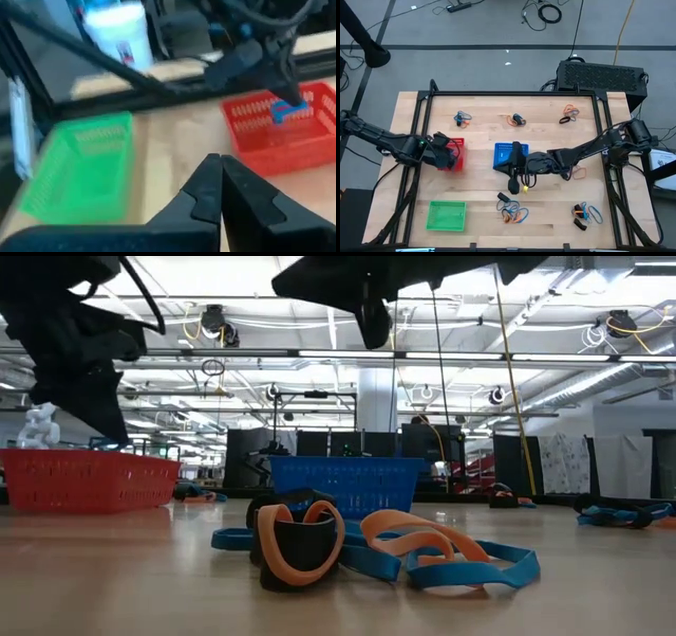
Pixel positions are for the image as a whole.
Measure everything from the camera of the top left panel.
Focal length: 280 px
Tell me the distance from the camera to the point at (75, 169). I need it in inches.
16.9 inches
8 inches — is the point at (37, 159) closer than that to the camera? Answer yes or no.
no
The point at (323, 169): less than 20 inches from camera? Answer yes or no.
yes
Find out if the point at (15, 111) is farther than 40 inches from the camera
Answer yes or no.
no
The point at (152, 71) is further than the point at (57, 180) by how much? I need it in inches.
9.5 inches
